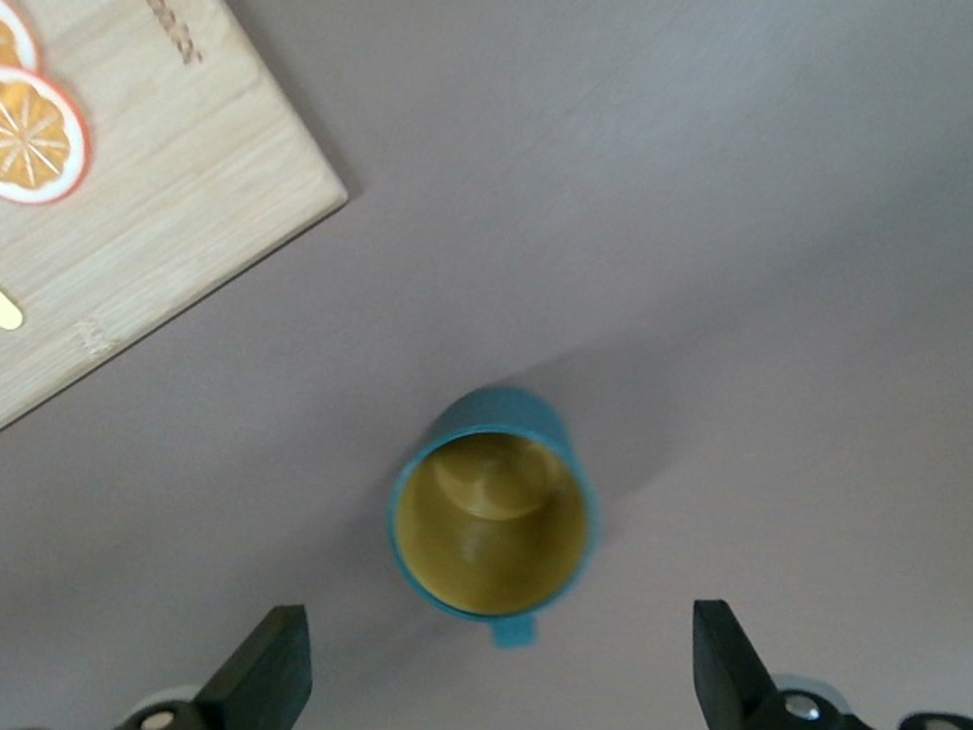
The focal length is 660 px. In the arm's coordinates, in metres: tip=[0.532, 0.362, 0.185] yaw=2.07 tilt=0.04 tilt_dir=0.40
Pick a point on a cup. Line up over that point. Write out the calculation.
Cup: at (492, 524)
Going straight down, the gripper lands at: (521, 440)
Gap right in the image ≈ -0.016 m
Gap up in the image ≈ -0.044 m
Image right, in the arm's axes = (cos(yaw), sin(yaw)) = (cos(2.07), sin(2.07)) = (-0.479, 0.878)
Image up, in the arm's axes = (-sin(yaw), cos(yaw)) = (-0.878, -0.479)
Move = gap right × image right + gap up × image up = -0.016 × (-0.479, 0.878) + (-0.044) × (-0.878, -0.479) = (0.046, 0.007) m
New position = tip + move = (0.532, 0.362) + (0.046, 0.007) = (0.578, 0.369) m
Length of the move = √(0.046² + 0.007²) = 0.047 m
Lined up before moving (within 0.02 m)? 0.047 ≥ 0.02, so no
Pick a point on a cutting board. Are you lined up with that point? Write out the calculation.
Cutting board: at (152, 256)
Going straight down, the gripper lands at: (521, 440)
Gap right in the image ≈ -0.175 m
Gap up in the image ≈ 0.097 m
Image right, in the arm's axes = (cos(yaw), sin(yaw)) = (cos(2.07), sin(2.07)) = (-0.479, 0.878)
Image up, in the arm's axes = (-sin(yaw), cos(yaw)) = (-0.878, -0.479)
Move = gap right × image right + gap up × image up = -0.175 × (-0.479, 0.878) + 0.097 × (-0.878, -0.479) = (-0.001, -0.200) m
New position = tip + move = (0.532, 0.362) + (-0.001, -0.200) = (0.531, 0.162) m
Length of the move = √((-0.001)² + (-0.200)²) = 0.200 m
Lined up (within 0.02 m)? 0.200 ≥ 0.02, so no
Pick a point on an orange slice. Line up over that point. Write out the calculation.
Orange slice: at (36, 136)
Going straight down, the gripper lands at: (521, 440)
Gap right in the image ≈ -0.221 m
Gap up in the image ≈ 0.152 m
Image right, in the arm's axes = (cos(yaw), sin(yaw)) = (cos(2.07), sin(2.07)) = (-0.479, 0.878)
Image up, in the arm's axes = (-sin(yaw), cos(yaw)) = (-0.878, -0.479)
Move = gap right × image right + gap up × image up = -0.221 × (-0.479, 0.878) + 0.152 × (-0.878, -0.479) = (-0.028, -0.267) m
New position = tip + move = (0.532, 0.362) + (-0.028, -0.267) = (0.504, 0.095) m
Length of the move = √((-0.028)² + (-0.267)²) = 0.268 m
Lined up before moving (within 0.02 m)? 0.268 ≥ 0.02, so no
